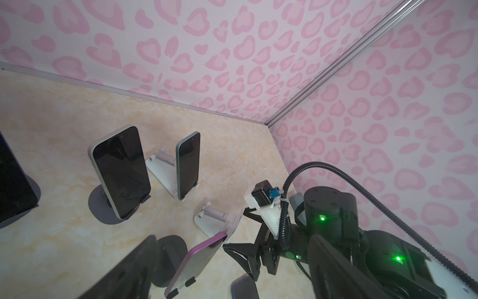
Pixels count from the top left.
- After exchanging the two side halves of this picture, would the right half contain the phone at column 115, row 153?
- yes
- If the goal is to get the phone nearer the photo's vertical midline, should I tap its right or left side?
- left
